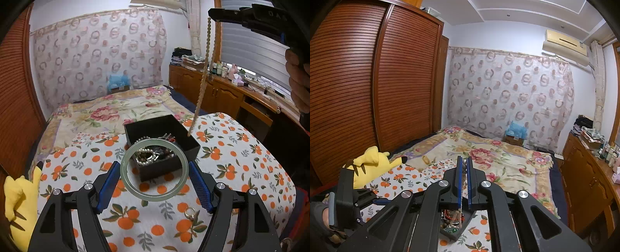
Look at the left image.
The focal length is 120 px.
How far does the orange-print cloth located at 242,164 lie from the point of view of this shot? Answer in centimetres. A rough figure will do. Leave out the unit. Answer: 24
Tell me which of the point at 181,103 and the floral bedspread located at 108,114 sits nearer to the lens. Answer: floral bedspread located at 108,114
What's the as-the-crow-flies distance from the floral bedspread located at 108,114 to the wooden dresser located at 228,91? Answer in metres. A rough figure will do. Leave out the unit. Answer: 1.31
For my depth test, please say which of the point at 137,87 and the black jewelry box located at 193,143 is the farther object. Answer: point at 137,87
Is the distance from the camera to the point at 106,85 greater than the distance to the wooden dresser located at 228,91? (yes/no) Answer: Yes.
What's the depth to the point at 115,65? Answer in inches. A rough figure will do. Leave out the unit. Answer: 66
